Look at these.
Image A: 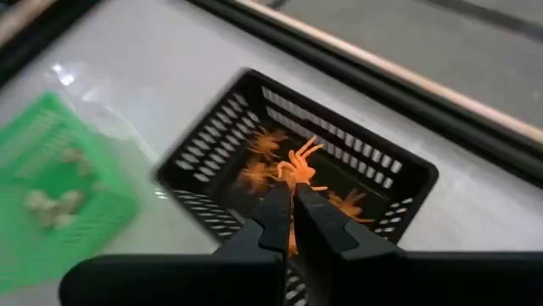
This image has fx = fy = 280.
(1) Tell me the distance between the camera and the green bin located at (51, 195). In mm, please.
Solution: Around 278 mm.
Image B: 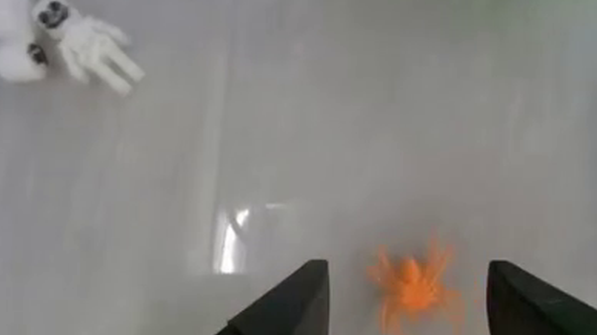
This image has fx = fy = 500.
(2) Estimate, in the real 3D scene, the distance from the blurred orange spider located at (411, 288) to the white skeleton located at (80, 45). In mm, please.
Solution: Around 124 mm.
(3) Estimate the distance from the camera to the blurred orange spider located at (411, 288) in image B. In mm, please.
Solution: Looks like 153 mm.
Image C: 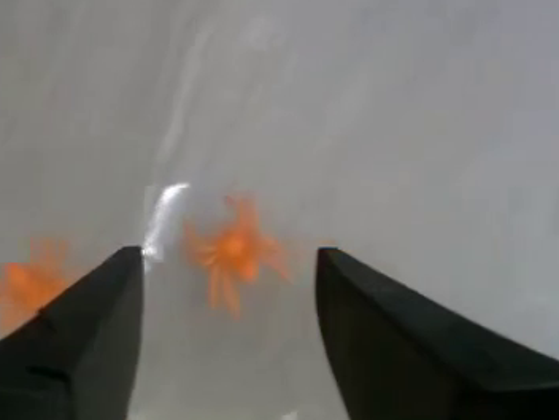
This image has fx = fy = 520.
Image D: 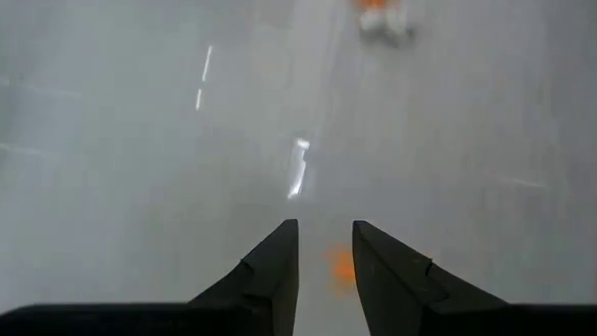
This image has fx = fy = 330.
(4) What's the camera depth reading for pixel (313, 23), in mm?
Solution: 187 mm from the camera.
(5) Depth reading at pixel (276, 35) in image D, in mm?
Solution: Roughly 183 mm from the viewpoint.
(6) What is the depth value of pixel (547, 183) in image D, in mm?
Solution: 198 mm, roughly.
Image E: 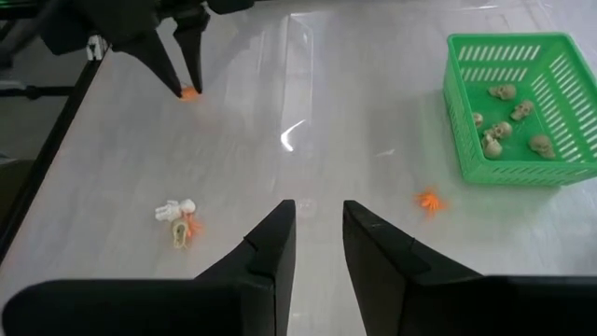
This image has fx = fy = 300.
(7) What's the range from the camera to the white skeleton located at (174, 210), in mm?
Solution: Estimated at 280 mm.
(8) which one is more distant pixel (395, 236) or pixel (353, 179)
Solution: It's pixel (353, 179).
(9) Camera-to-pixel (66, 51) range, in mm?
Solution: About 263 mm.
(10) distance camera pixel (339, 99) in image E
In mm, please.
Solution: I'd estimate 346 mm.
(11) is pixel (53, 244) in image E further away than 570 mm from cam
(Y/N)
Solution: N
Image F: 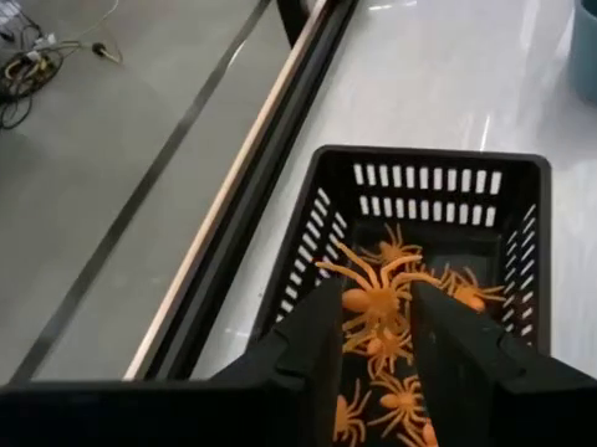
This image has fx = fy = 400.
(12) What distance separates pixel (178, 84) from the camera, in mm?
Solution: Pixel (178, 84) sits about 1876 mm away.
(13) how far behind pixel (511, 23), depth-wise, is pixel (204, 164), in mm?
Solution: The gap is 1259 mm.
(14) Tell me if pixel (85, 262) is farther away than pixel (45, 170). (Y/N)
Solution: N
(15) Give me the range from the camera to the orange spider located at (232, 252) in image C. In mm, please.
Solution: Its depth is about 156 mm.
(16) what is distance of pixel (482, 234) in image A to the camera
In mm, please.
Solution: Roughly 182 mm from the viewpoint.
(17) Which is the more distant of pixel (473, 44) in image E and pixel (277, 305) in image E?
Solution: That would be pixel (473, 44) in image E.
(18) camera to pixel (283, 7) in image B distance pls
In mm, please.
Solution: Depth: 171 mm.
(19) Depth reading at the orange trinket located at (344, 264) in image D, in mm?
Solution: Somewhere near 177 mm.
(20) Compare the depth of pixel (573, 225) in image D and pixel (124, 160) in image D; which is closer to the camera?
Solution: Pixel (124, 160) in image D, by the look of it.
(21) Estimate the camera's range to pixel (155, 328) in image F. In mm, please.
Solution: It's about 235 mm away.
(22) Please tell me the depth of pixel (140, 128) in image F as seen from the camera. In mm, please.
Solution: About 1787 mm.
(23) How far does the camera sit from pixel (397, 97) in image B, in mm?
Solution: I'd estimate 164 mm.
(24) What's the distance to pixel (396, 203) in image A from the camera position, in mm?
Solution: I'd estimate 190 mm.
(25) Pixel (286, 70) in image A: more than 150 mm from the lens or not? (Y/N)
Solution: Y
